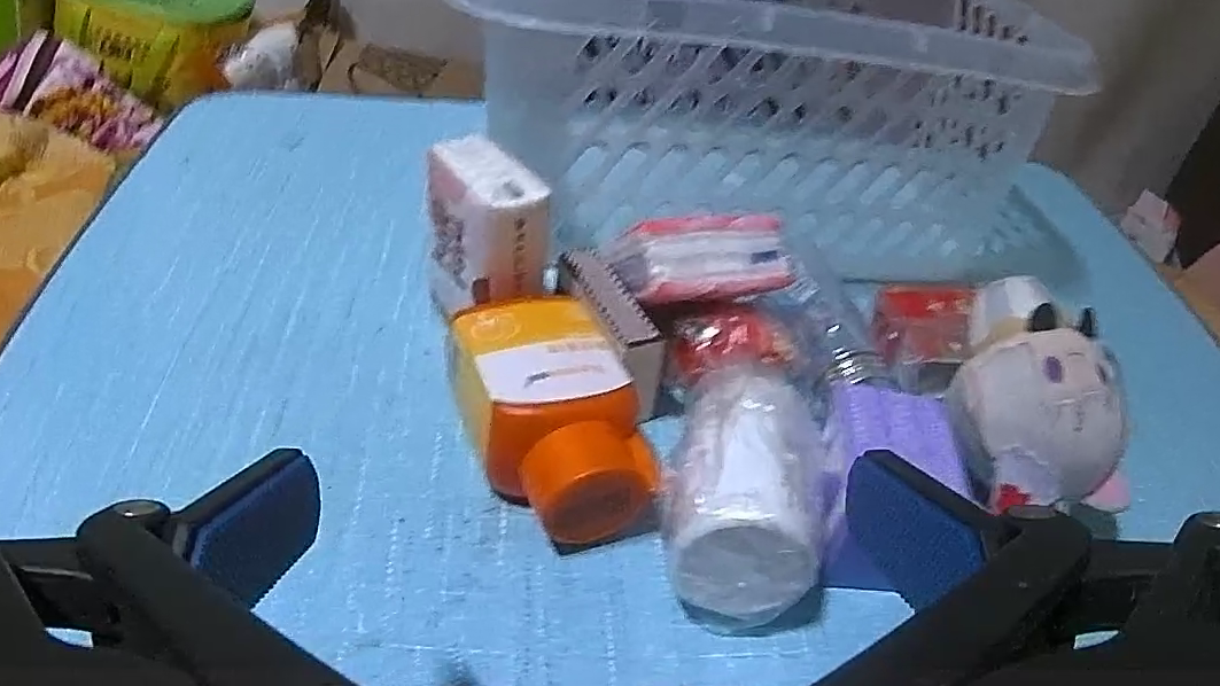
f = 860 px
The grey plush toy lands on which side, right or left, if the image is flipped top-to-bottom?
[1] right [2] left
[1] right
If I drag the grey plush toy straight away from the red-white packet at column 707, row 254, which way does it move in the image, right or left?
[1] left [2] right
[2] right
